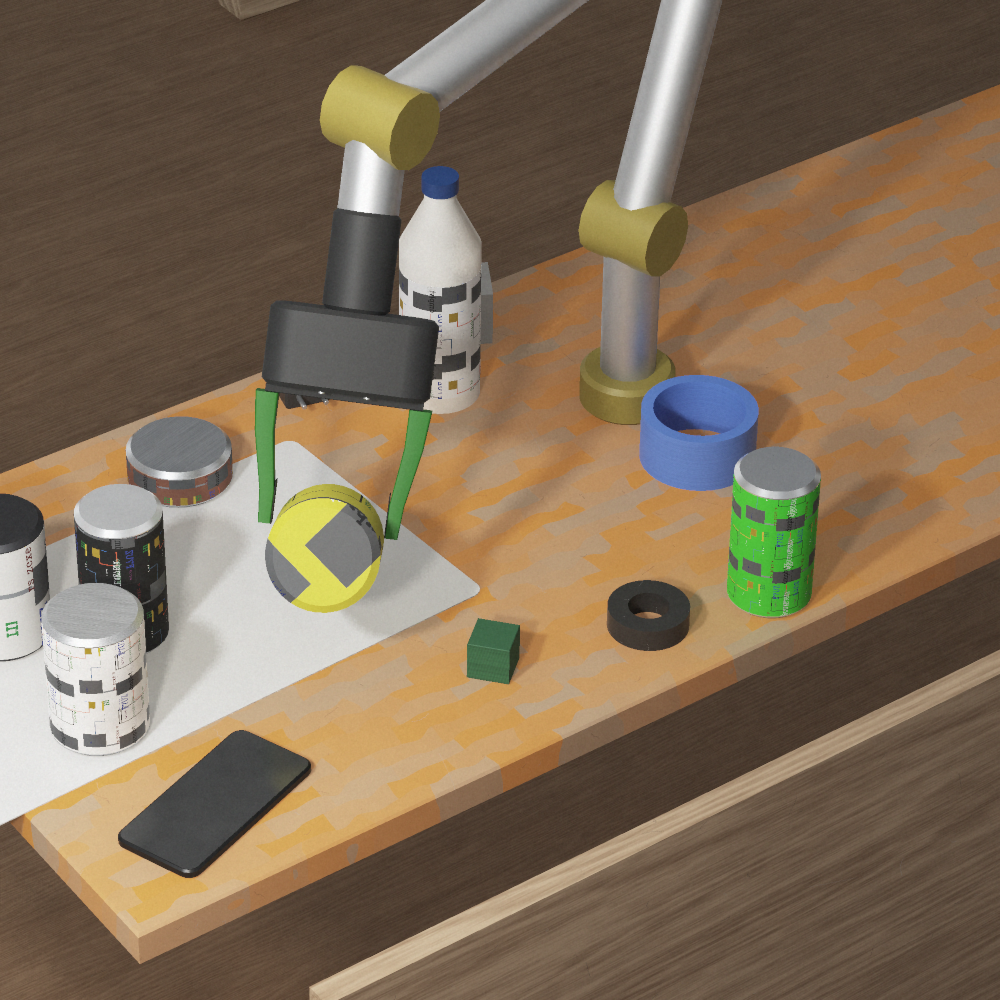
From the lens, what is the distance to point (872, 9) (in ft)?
17.594

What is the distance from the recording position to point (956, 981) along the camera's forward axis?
2731 mm

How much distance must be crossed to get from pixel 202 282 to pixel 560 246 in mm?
475

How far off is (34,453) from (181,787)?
1.850 m

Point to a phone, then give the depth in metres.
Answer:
(214, 803), 2.644 metres

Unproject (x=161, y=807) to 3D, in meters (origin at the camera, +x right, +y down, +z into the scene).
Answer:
(-0.243, 0.221, 2.640)

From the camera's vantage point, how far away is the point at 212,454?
293.8 centimetres

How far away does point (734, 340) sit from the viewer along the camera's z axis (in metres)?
3.141

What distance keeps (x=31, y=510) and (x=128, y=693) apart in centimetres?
17.7

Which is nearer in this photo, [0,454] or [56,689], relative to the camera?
[56,689]

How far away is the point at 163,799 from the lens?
2.646 m

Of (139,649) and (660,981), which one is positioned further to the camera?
(139,649)

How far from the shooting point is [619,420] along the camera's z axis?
9.948 feet

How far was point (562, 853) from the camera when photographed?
3.892 metres

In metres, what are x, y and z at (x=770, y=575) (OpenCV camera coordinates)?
(0.207, 0.058, 2.805)

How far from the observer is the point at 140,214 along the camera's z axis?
4893mm

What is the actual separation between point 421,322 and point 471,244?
0.872 ft

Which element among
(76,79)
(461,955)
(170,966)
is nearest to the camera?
(461,955)
